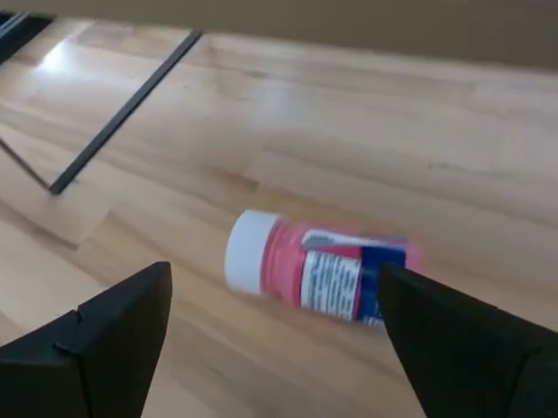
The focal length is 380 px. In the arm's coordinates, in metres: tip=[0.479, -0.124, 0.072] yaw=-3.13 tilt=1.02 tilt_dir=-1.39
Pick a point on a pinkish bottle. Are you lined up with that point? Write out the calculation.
Pinkish bottle: pixel (303, 262)
Going straight down, the gripper lands at: (312, 352)
Gap right in the picture ≈ 0.003 m
Gap up in the picture ≈ 0.027 m
Picture right, in the arm's axes = (cos(yaw), sin(yaw)) = (cos(-3.13), sin(-3.13)) = (-1.000, -0.012)
Picture up, in the arm's axes = (-sin(yaw), cos(yaw)) = (0.012, -1.000)
Move = gap right * picture right + gap up * picture up = 0.003 * (-1.000, -0.012) + 0.027 * (0.012, -1.000) = (-0.003, -0.027) m
New position = tip + move = (0.479, -0.124) + (-0.003, -0.027) = (0.476, -0.151) m
Length of the move = sqrt((-0.003)^2 + (-0.027)^2) = 0.027 m
Lined up (within 0.02 m)? 0.027 >= 0.02, so no
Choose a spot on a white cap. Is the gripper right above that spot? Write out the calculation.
White cap: pixel (254, 225)
Going straight down, the gripper lands at: (312, 352)
Gap right in the picture ≈ -0.017 m
Gap up in the picture ≈ 0.049 m
Picture right, in the arm's axes = (cos(yaw), sin(yaw)) = (cos(-3.13), sin(-3.13)) = (-1.000, -0.012)
Picture up, in the arm's axes = (-sin(yaw), cos(yaw)) = (0.012, -1.000)
Move = gap right * picture right + gap up * picture up = -0.017 * (-1.000, -0.012) + 0.049 * (0.012, -1.000) = (0.018, -0.049) m
New position = tip + move = (0.479, -0.124) + (0.018, -0.049) = (0.497, -0.173) m
Length of the move = sqrt(0.018^2 + (-0.049)^2) = 0.052 m
Lined up (within 0.02 m)? 0.052 >= 0.02, so no
